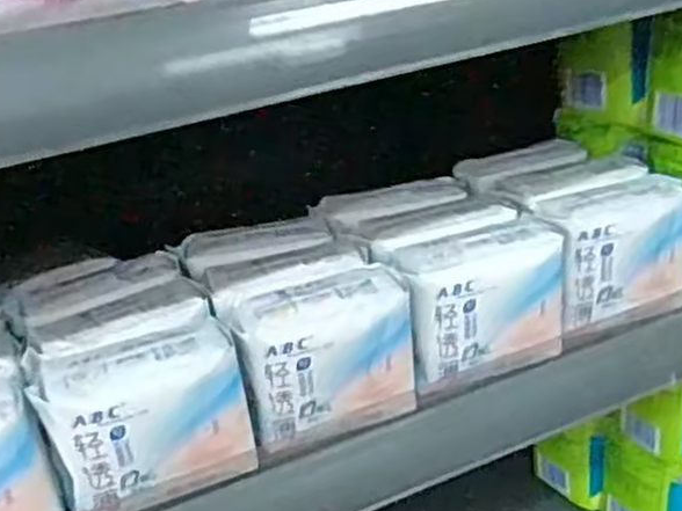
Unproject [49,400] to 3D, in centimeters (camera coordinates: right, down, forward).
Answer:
(-14.5, 7.3, 39.8)

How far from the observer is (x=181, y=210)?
0.676 meters

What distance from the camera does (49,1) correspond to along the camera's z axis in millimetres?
327

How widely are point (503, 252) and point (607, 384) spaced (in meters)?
0.128

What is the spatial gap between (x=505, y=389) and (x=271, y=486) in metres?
0.159

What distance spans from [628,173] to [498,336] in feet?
0.525

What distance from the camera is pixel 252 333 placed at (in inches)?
17.03

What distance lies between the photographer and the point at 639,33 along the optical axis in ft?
1.874

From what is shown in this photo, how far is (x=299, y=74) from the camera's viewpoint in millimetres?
385

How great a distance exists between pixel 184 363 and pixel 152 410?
29mm

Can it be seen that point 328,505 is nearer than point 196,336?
No

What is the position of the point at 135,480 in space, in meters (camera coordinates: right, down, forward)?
(-0.108, 0.119, 0.420)

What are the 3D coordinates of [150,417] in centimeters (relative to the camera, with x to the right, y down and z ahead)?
(-9.8, 8.4, 41.1)

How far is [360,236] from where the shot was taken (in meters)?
0.528

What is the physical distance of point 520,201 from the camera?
553 millimetres

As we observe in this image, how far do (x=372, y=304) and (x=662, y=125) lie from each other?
0.861 ft

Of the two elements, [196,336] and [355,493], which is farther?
[355,493]

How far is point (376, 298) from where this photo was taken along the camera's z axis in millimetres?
449

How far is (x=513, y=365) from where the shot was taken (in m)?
0.514
